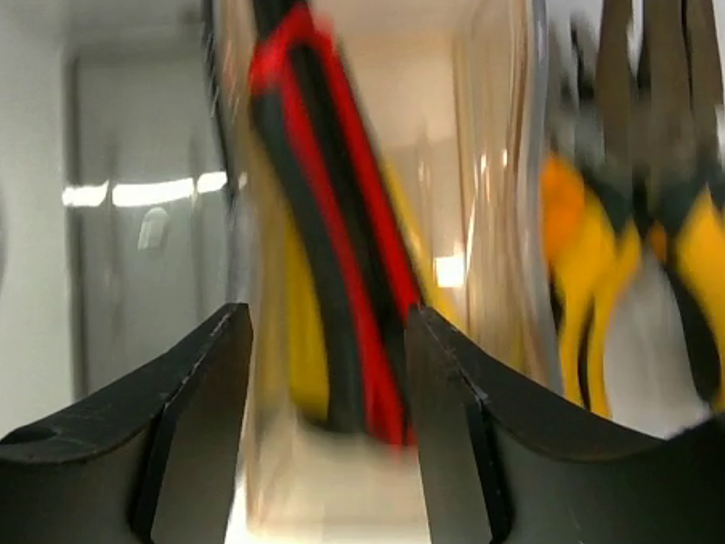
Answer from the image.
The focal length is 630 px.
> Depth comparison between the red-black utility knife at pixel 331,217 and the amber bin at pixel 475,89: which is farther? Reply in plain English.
The amber bin lies farther out.
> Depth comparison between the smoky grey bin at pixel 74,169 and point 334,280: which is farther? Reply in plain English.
The smoky grey bin at pixel 74,169 lies farther out.
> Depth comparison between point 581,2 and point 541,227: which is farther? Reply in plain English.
Point 581,2 lies farther out.
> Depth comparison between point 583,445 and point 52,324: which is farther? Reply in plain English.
Point 52,324 lies farther out.
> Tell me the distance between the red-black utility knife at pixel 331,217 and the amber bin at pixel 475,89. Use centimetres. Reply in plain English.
It comes to 8.3 centimetres.
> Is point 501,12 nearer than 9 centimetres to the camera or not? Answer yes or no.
No
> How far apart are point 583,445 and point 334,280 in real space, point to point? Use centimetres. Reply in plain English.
Close to 12.3 centimetres.
